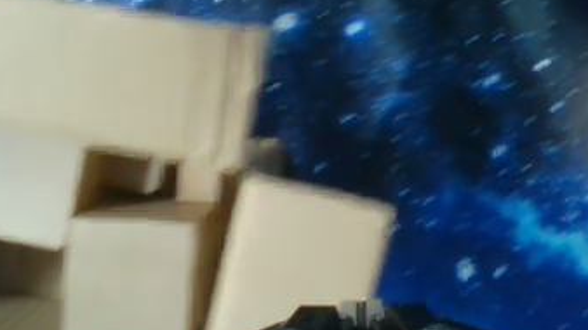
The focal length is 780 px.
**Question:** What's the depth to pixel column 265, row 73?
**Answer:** around 43.4 cm

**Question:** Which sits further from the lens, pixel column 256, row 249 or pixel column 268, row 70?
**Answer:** pixel column 268, row 70

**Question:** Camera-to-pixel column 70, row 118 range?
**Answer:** around 29.9 cm

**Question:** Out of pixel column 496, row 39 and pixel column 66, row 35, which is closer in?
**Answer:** pixel column 66, row 35

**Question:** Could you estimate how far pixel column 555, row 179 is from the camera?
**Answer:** around 42.6 cm

